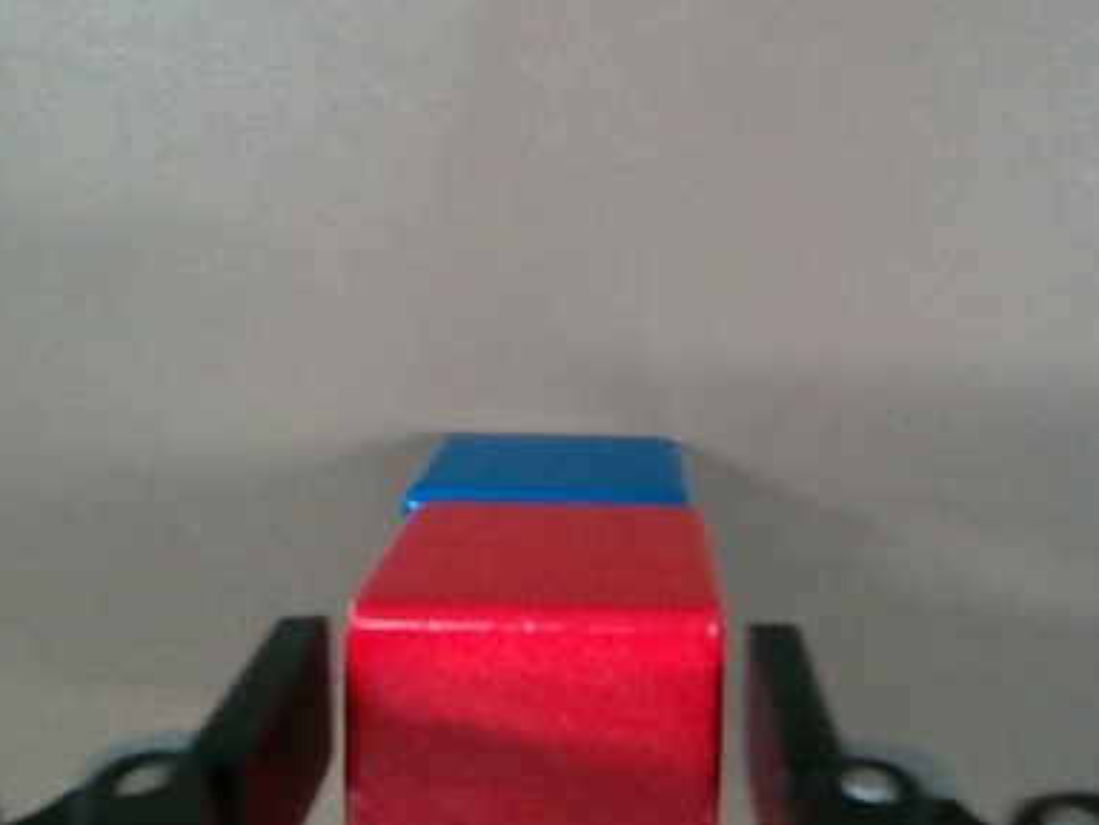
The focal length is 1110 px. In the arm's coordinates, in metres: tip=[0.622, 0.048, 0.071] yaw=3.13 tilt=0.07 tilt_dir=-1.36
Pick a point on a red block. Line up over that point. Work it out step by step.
Red block: at (533, 763)
Spot straight below the gripper: (546, 680)
Gap right in the image ≈ 0.001 m
Gap up in the image ≈ 0.001 m
Image right, in the arm's axes = (cos(yaw), sin(yaw)) = (cos(3.13), sin(3.13)) = (-1.000, 0.012)
Image up, in the arm's axes = (-sin(yaw), cos(yaw)) = (-0.012, -1.000)
Move = gap right × image right + gap up × image up = 0.001 × (-1.000, 0.012) + 0.001 × (-0.012, -1.000) = (-0.001, -0.001) m
Target = tip + move = (0.622, 0.048) + (-0.001, -0.001) = (0.621, 0.047) m
Length of the move = √((-0.001)² + (-0.001)²) = 0.001 m
Lined up to begin with (within 0.02 m)? 0.001 < 0.02, so yes
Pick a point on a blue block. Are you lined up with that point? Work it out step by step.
Blue block: at (550, 468)
Spot straight below the gripper: (546, 680)
Gap right in the image ≈ -0.002 m
Gap up in the image ≈ 0.021 m
Image right, in the arm's axes = (cos(yaw), sin(yaw)) = (cos(3.13), sin(3.13)) = (-1.000, 0.012)
Image up, in the arm's axes = (-sin(yaw), cos(yaw)) = (-0.012, -1.000)
Move = gap right × image right + gap up × image up = -0.002 × (-1.000, 0.012) + 0.021 × (-0.012, -1.000) = (0.002, -0.021) m
Target = tip + move = (0.622, 0.048) + (0.002, -0.021) = (0.624, 0.027) m
Length of the move = √(0.002² + (-0.021)²) = 0.021 m
Lined up (within 0.02 m)? 0.021 ≥ 0.02, so no
